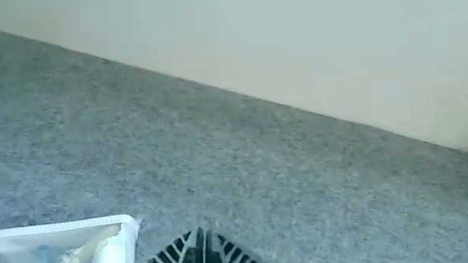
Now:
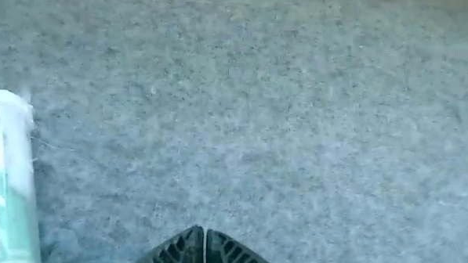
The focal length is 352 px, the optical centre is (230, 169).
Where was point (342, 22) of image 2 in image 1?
[359, 188]
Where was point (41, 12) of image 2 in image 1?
[147, 157]
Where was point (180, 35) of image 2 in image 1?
[239, 185]
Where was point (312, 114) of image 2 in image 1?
[331, 257]
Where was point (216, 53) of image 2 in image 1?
[263, 201]
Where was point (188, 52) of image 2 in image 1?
[243, 198]
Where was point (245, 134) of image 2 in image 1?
out of view
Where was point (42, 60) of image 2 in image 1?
[145, 192]
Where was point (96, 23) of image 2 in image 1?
[182, 169]
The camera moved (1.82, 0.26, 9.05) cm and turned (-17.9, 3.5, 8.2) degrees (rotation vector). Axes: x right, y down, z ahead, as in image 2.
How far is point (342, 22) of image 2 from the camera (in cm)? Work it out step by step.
Match in image 1: (359, 188)
Lens distortion: small
With the camera's turn undone = (359, 188) rotated by (17.9, -3.5, -8.2) degrees = (333, 59)
Disparity in y = 59 - 22 = 37 px
Pixels from centre = 59 - 169 = -110 px
Depth = (focal length × move down - pixels from centre × move ahead) / disparity = (352 × 0.26 - (-110) × 9.05) / 37 = (91.52 - (-995.5)) / 37 = 1087.02 / 37 = 29.4 cm
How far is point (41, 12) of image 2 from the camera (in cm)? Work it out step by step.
Match in image 1: (147, 157)
Lens distortion: small
With the camera's turn undone = (147, 157) rotated by (17.9, -3.5, -8.2) degrees = (109, 56)
Disparity in x = 109 - 41 = 68 px
Pixels from centre = 109 - 230 = -121 px
Depth = (focal length × move right - pixels from centre × move ahead) / disparity = (352 × 1.82 - (-121) × 9.05) / 68 = (640.64 - (-1095.05)) / 68 = 1735.69 / 68 = 25.5 cm
